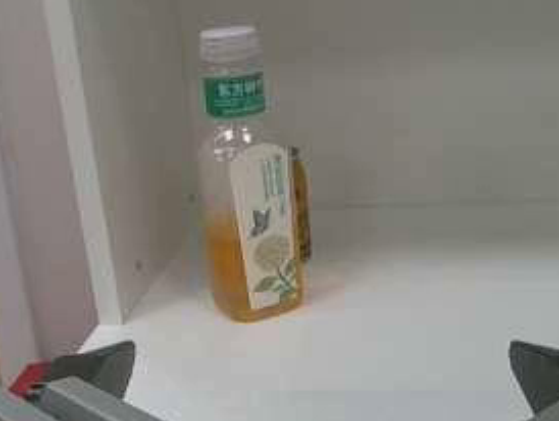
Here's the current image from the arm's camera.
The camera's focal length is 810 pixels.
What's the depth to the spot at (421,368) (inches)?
19.9 inches.

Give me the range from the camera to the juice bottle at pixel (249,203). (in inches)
21.6 inches.

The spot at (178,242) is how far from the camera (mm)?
728 millimeters.

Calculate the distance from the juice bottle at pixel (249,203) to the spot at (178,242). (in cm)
19.6 centimeters.

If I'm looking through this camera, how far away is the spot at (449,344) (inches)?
20.8 inches.

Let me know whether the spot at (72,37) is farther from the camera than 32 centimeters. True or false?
True.

